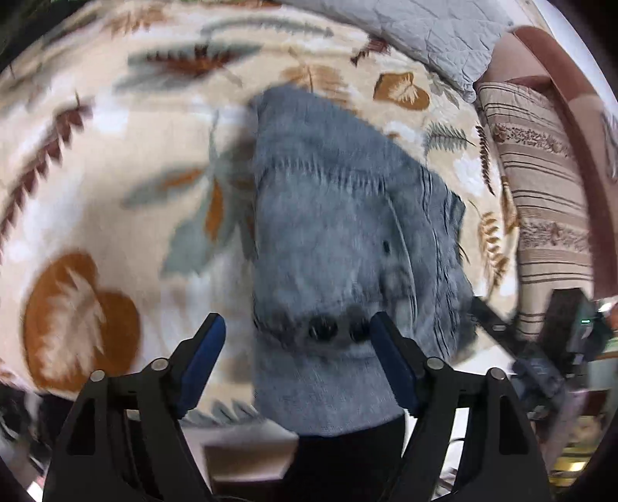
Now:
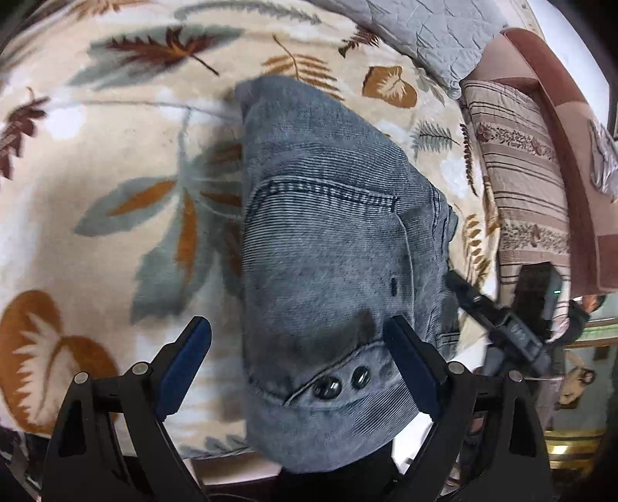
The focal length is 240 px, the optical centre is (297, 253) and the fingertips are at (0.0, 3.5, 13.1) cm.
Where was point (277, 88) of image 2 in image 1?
[281, 94]
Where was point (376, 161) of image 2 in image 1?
[365, 148]
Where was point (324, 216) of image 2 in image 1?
[316, 192]
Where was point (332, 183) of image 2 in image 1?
[322, 164]
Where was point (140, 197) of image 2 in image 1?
[175, 180]
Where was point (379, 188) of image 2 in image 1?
[366, 168]
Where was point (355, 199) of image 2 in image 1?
[343, 176]
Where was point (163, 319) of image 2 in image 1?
[187, 278]
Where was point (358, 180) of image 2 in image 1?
[346, 162]
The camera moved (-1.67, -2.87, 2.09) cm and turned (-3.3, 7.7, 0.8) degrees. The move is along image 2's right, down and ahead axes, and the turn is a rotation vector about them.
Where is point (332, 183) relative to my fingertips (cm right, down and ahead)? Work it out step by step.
Same point in image 1: (322, 164)
Lens distortion: too large to triangulate
Estimated depth ≈ 11.3 cm
Right of the camera = (x − centre x) × depth ÷ focal length = (332 − 297) × 11.3 ÷ 240 = 1.6 cm
Down from the camera = (y − centre y) × depth ÷ focal length = (183 − 253) × 11.3 ÷ 240 = -3.3 cm
Offset = (right, down, depth) − fingertips = (1.6, -3.3, 11.3) − (0.0, 3.5, 13.1) = (1.6, -6.8, -1.8) cm
Is that point where the fingertips would close? no
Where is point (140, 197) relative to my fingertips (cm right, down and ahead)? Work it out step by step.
Same point in image 1: (175, 180)
Lens distortion: large, but it mostly cancels out here
With the camera's turn undone = (175, 180) rotated by (3.3, -7.7, -0.8) degrees = (127, 160)
Shift in y = 160 − 197 = -37 px
Pixels from centre = 160 − 253 = -93 px
Depth = (focal length × move down − pixels from centre × move ahead) ÷ shift = (240 × (-2.87) − (-93) × 2.09) ÷ (-37) = (-688.8 − (-194.37)) ÷ (-37) = -494.43 ÷ (-37) = 13.4 cm
Right of the camera ≈ -10.7 cm
Down from the camera ≈ -3.8 cm
Offset = (right, down, depth) − fingertips = (-10.7, -3.8, 13.4) − (0.0, 3.5, 13.1) = (-10.7, -7.3, 0.3) cm
Is that point where the fingertips would close? no
